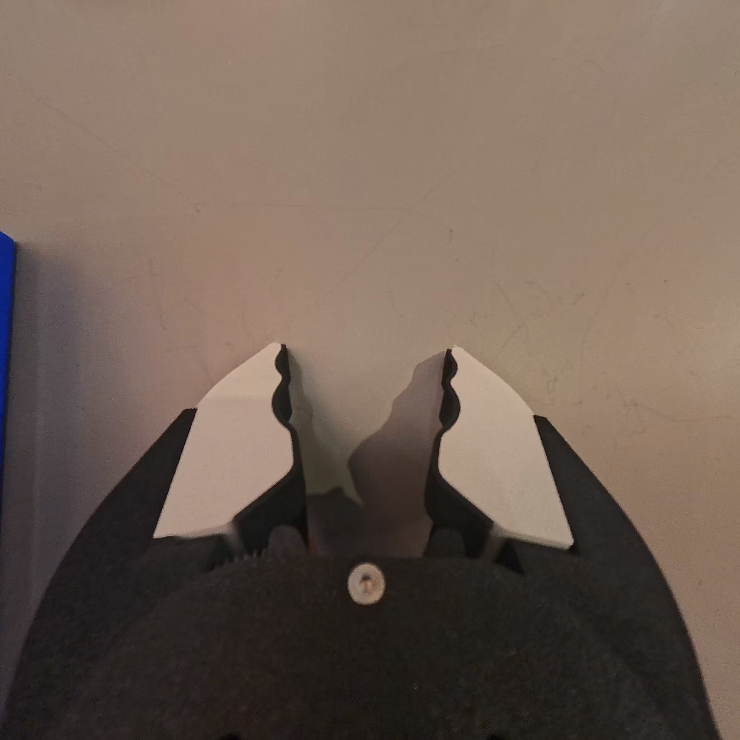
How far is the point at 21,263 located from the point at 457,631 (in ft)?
0.742

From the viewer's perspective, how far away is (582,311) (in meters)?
0.151

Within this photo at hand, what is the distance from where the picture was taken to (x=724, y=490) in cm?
13.8

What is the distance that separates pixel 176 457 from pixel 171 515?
0.016m

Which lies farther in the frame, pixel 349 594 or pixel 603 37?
pixel 603 37

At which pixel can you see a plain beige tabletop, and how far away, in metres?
[360, 160], 0.163 metres

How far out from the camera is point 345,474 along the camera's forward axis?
0.448 feet

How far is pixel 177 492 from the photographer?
6.6 cm

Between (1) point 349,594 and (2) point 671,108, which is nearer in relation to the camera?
(1) point 349,594

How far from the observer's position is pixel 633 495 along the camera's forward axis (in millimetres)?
137

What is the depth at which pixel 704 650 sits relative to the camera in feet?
0.416

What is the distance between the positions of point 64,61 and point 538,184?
0.865ft

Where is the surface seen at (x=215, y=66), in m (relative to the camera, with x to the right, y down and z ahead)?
(-0.085, -0.167, 0.170)

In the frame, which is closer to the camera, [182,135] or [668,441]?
[668,441]

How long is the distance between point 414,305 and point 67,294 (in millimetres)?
165

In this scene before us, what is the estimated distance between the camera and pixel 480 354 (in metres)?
0.147

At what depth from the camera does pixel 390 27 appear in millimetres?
177

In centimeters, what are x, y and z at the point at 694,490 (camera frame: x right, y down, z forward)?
(14.4, 5.4, 13.8)
